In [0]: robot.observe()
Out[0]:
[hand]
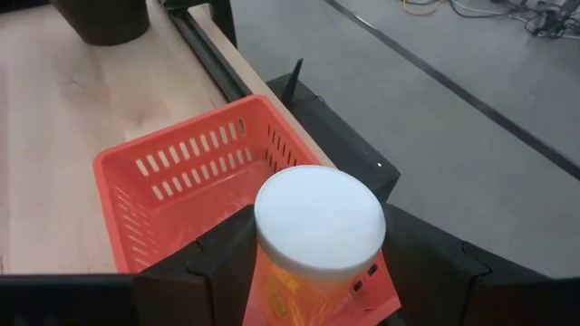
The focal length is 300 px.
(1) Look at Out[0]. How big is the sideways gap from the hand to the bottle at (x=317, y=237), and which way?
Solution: 2 millimeters left
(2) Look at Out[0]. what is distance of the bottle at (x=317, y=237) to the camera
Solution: 94 millimeters
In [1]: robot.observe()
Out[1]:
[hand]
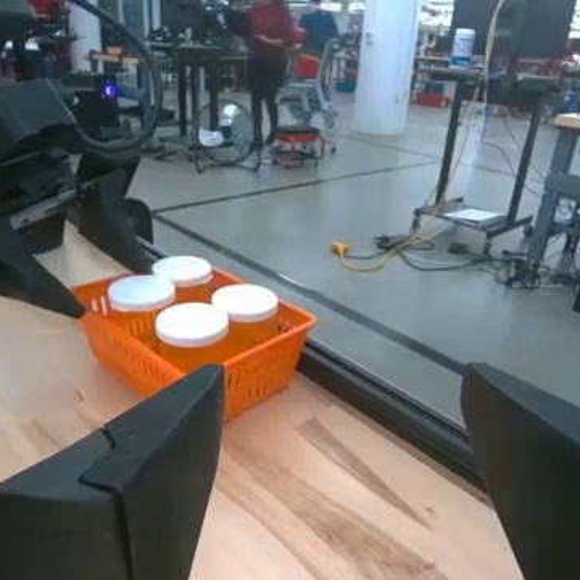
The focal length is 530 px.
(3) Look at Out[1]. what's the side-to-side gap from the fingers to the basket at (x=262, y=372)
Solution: 33 millimeters left
